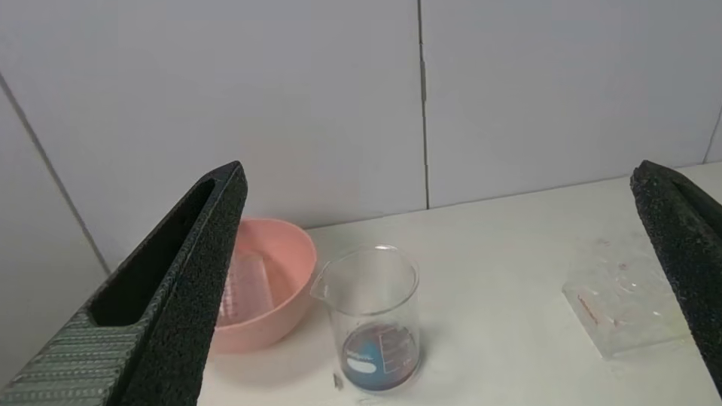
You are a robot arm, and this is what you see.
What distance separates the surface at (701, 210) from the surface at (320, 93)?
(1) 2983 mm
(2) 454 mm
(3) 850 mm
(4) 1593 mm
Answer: (2) 454 mm
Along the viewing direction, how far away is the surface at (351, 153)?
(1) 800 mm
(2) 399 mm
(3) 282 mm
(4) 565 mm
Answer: (4) 565 mm
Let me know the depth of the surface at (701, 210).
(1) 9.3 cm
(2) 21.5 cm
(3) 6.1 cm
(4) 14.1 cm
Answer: (1) 9.3 cm
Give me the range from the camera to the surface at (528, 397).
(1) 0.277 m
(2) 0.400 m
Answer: (2) 0.400 m
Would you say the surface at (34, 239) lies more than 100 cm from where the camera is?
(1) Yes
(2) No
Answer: (2) No
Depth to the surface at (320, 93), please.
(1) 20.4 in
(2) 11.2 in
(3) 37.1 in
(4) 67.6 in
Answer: (1) 20.4 in
